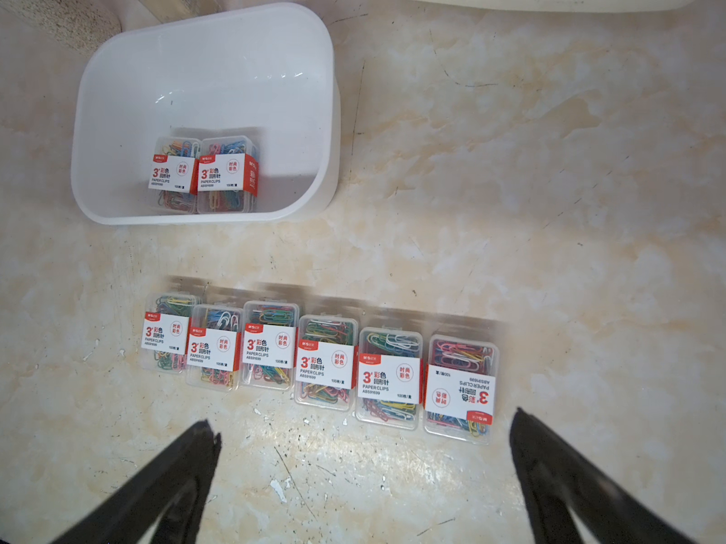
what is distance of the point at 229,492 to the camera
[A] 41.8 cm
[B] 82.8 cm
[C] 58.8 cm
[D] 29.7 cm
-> D
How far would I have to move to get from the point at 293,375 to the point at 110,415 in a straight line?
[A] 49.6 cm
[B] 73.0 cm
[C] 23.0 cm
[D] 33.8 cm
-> C
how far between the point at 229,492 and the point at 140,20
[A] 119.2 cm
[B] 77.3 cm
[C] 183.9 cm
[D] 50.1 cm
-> D
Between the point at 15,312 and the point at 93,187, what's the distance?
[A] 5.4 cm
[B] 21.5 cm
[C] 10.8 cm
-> B
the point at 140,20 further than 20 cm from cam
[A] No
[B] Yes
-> B
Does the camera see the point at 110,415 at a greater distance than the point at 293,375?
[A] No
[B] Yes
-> B
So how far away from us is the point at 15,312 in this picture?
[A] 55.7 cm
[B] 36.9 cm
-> B
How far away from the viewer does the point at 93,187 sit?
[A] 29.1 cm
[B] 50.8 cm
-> A
